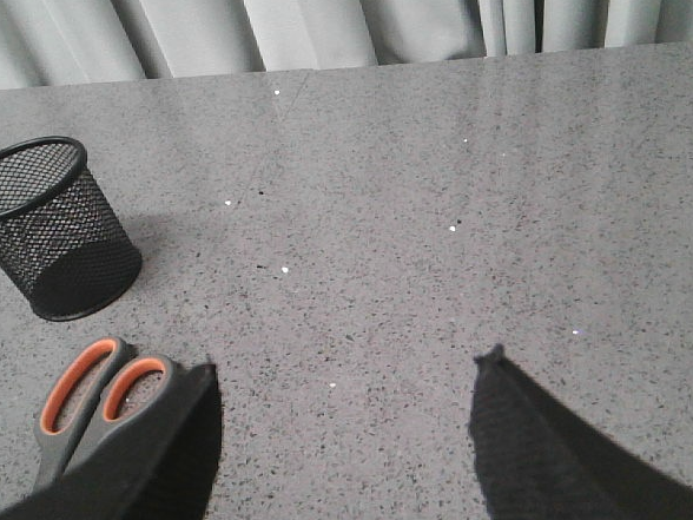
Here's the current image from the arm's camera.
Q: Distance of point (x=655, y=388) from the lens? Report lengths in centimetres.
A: 28.8 cm
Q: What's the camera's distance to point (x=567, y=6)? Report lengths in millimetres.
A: 543 mm
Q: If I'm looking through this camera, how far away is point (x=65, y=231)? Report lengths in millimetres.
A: 369 mm
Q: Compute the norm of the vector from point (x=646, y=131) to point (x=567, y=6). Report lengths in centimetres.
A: 17.6 cm
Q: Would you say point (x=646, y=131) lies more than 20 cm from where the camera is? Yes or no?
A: Yes
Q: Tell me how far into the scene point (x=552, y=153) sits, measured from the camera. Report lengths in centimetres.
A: 44.1 cm
